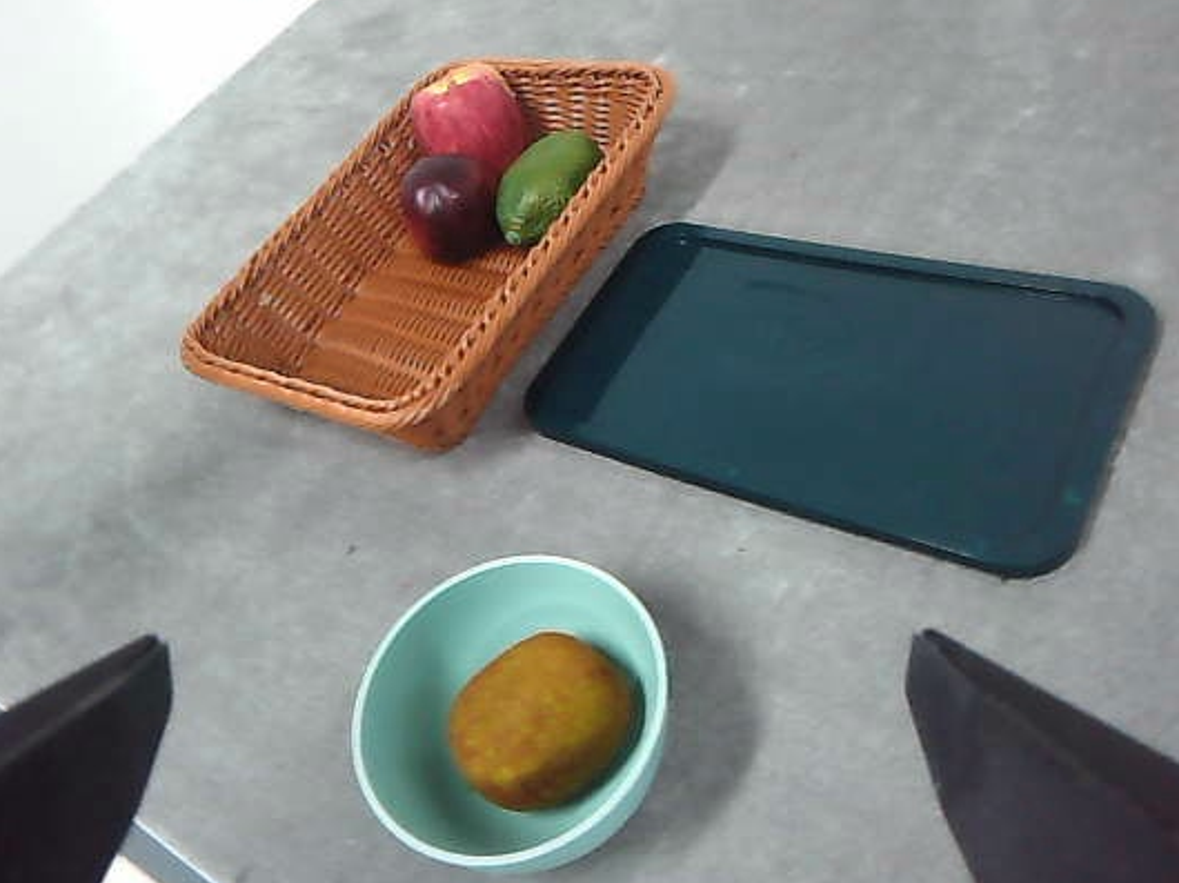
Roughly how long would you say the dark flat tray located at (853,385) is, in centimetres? around 27.3 centimetres
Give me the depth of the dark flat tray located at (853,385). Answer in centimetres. around 47.5 centimetres
